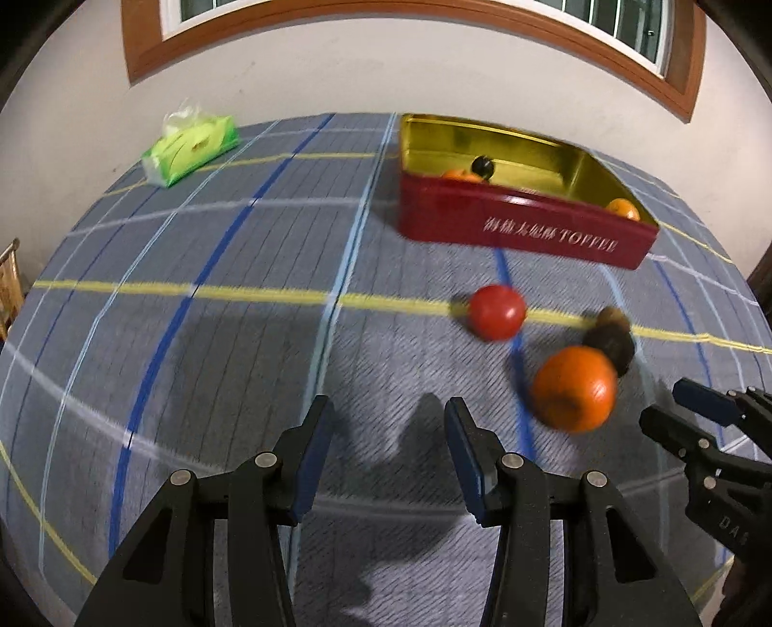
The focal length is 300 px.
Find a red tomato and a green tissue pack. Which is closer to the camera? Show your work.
Red tomato: pixel (497, 307), depth: about 14.1 cm
Green tissue pack: pixel (194, 138), depth: about 27.7 cm
Comparison: 14.1 < 27.7
Closer: red tomato
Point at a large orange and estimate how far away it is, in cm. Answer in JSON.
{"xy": [574, 386], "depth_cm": 10.4}
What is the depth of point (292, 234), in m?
0.210
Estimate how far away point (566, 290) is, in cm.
18.4
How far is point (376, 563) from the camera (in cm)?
9.4
